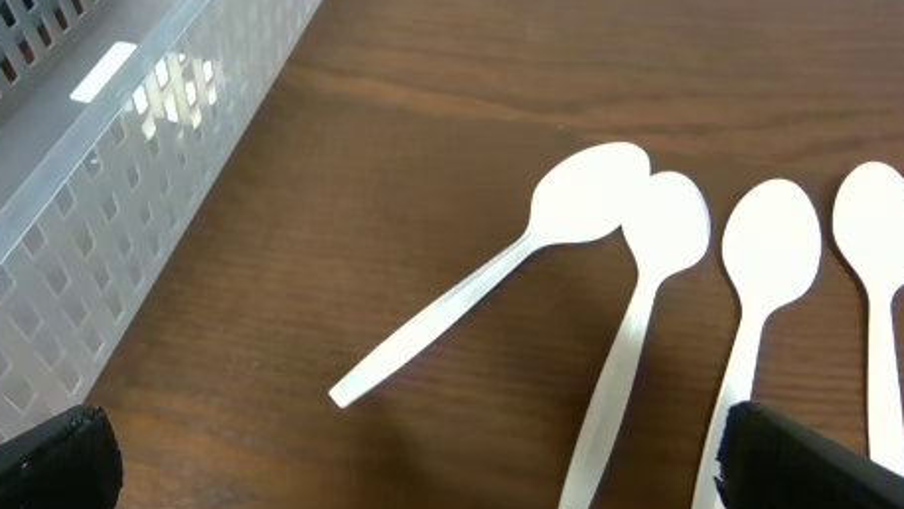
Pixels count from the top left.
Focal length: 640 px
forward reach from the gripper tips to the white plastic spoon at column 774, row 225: 7 inches.
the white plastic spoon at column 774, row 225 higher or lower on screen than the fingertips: Higher.
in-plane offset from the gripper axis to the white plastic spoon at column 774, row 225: Right: 6 inches / down: 2 inches.
